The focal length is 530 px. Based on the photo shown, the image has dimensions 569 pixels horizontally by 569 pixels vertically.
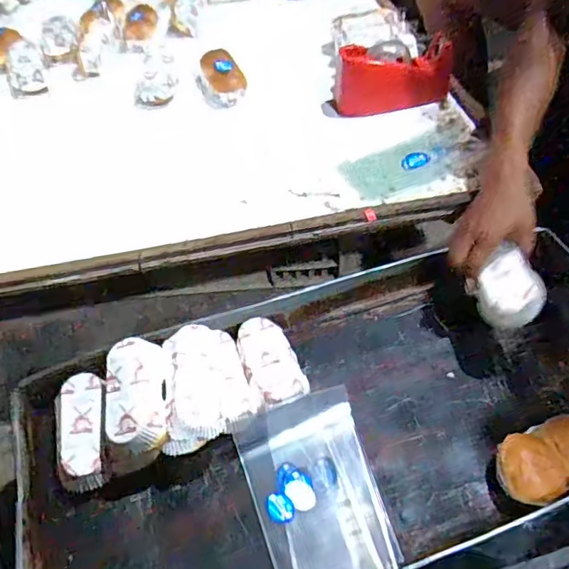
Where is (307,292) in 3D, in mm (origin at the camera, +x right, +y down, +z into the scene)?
(36, 13, 817)

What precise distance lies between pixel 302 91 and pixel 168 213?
398 millimetres

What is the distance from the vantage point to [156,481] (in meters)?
0.663

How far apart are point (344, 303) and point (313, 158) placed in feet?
0.884

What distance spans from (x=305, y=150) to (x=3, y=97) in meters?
0.618

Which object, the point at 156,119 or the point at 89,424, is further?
the point at 156,119

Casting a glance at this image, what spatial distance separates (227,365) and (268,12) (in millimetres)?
1006

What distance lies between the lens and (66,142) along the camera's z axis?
3.087ft

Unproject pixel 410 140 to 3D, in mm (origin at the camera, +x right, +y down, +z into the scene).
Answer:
(223, -255, 940)

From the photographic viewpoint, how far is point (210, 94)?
100.4 centimetres

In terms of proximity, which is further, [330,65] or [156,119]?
[330,65]

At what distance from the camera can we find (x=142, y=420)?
1.977 ft

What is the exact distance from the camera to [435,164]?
2.874 ft

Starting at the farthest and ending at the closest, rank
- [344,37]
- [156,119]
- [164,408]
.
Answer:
[344,37] > [156,119] > [164,408]

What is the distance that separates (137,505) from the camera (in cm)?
64.7

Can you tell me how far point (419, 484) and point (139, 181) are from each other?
62.9 cm

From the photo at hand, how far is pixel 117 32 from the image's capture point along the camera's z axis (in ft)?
3.755

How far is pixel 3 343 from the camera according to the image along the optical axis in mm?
1011

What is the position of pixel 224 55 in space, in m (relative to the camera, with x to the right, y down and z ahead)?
(-0.120, -0.458, 1.062)

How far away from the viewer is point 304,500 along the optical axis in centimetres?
63.6

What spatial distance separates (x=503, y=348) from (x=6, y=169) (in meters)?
0.861

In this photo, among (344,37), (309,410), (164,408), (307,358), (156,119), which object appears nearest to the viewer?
(164,408)

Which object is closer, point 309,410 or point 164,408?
point 164,408
